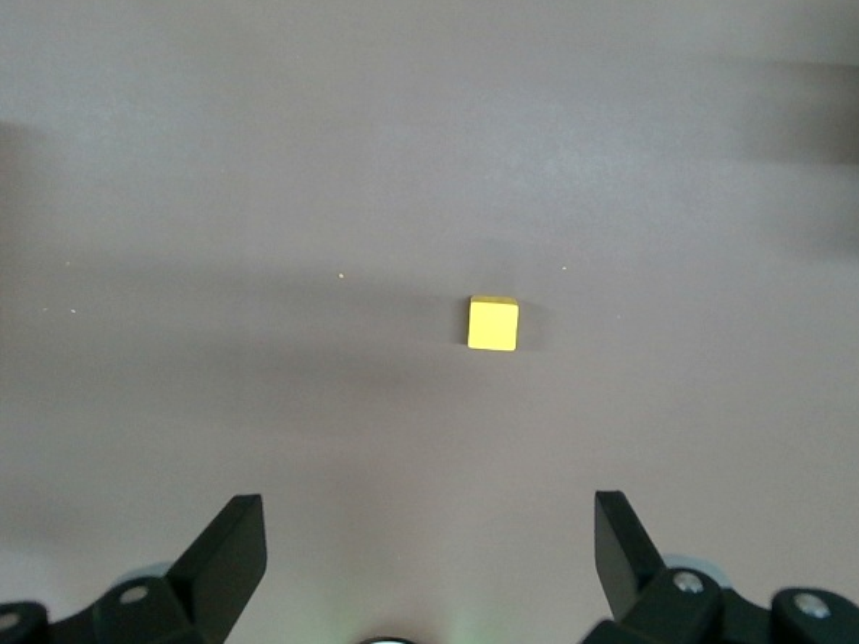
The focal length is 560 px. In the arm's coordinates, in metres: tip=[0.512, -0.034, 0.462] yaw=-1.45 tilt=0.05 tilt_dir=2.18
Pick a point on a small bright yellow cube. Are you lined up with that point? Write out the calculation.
Small bright yellow cube: at (494, 314)
Going straight down, the gripper lands at: (471, 298)
Gap right in the image ≈ 0.024 m
Gap up in the image ≈ -0.015 m
Image right, in the arm's axes = (cos(yaw), sin(yaw)) = (cos(-1.45), sin(-1.45)) = (0.121, -0.993)
Image up, in the arm's axes = (-sin(yaw), cos(yaw)) = (0.993, 0.121)
Move = gap right * image right + gap up * image up = 0.024 * (0.121, -0.993) + (-0.015) * (0.993, 0.121) = (-0.012, -0.026) m
Goal = tip + move = (0.512, -0.034) + (-0.012, -0.026) = (0.500, -0.060) m
Length of the move = sqrt((-0.012)^2 + (-0.026)^2) = 0.029 m
Lined up (within 0.02 m)? 0.029 >= 0.02, so no
